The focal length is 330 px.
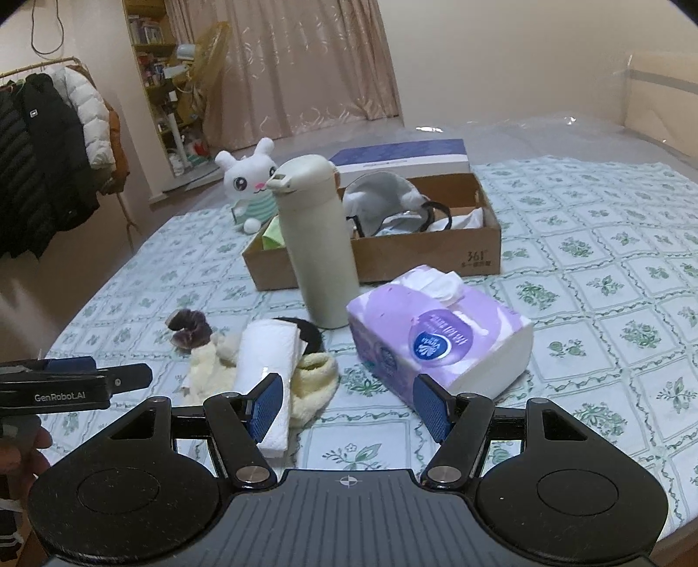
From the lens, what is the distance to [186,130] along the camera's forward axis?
1927 mm

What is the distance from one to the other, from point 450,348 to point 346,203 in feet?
1.014

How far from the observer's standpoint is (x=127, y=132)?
139.8 cm

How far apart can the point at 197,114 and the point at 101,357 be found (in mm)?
2206

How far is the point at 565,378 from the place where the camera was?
9.06 inches

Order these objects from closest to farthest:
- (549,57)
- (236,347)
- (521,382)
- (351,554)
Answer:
(351,554), (521,382), (236,347), (549,57)

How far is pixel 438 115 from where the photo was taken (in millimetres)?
1296

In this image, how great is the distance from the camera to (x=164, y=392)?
0.321m

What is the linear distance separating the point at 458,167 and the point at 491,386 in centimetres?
50.3

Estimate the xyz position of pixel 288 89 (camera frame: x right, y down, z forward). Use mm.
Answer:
(-404, -1321, 1903)

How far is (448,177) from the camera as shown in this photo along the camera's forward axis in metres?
0.520

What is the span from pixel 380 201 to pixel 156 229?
173.8 centimetres

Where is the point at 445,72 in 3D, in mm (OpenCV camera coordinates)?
(420, -939, 1176)

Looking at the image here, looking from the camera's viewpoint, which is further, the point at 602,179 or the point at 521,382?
the point at 602,179

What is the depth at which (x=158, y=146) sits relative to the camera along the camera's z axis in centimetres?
164.9

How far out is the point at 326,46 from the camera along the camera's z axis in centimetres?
173.6

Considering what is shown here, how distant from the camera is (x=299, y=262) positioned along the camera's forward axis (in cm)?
33.3

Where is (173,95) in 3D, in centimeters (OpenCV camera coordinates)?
(-98.9, -108.3, 142.6)

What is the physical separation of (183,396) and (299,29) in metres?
2.269

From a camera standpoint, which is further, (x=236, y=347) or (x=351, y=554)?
(x=236, y=347)

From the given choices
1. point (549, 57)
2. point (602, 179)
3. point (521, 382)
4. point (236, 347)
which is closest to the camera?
point (521, 382)

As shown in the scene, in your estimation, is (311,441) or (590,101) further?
(590,101)

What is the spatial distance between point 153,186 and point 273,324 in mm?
1852
